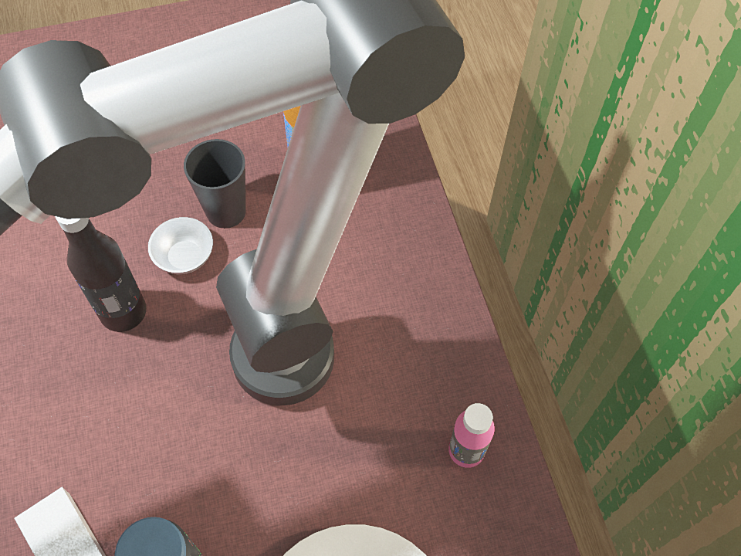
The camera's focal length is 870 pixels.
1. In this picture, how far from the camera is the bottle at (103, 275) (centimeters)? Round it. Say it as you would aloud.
Ninety-seven centimetres.
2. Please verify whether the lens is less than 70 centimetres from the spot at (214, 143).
No.
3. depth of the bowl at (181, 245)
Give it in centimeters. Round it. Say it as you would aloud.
One hundred fifteen centimetres.
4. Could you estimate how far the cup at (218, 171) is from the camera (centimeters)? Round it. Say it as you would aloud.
One hundred fifteen centimetres.
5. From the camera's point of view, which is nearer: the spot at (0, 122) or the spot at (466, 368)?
The spot at (466, 368).
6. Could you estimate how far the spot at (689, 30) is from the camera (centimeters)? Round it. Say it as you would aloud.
One hundred fourteen centimetres.
